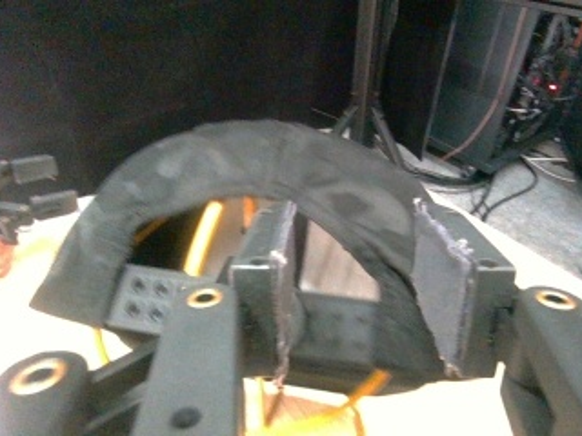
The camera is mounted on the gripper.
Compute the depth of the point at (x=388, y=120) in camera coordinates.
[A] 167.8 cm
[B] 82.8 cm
[A]
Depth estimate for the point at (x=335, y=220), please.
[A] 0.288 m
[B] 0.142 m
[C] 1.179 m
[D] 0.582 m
[B]
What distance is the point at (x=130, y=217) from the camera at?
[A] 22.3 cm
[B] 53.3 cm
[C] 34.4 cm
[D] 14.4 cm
[D]
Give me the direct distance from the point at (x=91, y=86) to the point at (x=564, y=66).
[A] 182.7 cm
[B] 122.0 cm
[A]
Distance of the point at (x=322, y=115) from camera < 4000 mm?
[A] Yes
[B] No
[A]
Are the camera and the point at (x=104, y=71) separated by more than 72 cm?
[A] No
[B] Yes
[B]
